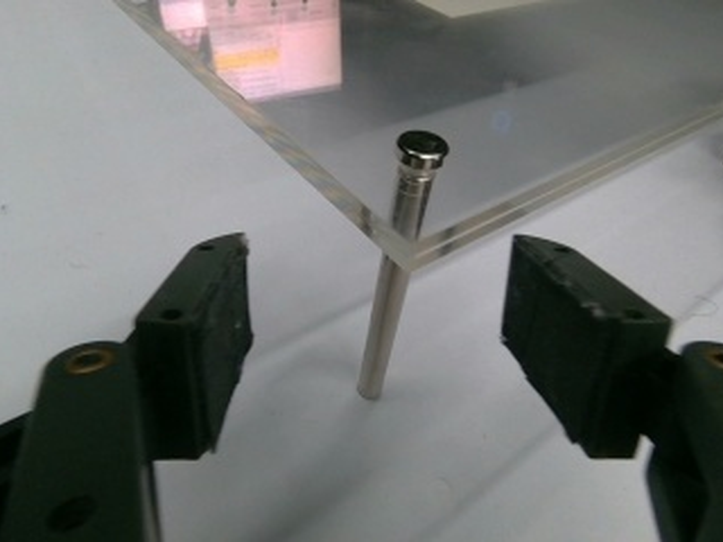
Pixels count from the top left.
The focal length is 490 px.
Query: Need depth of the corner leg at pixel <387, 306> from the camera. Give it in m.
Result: 0.096 m.
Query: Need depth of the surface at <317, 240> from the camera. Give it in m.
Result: 0.147 m.
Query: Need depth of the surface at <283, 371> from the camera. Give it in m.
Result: 0.119 m.
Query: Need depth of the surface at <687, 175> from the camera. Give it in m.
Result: 0.216 m.
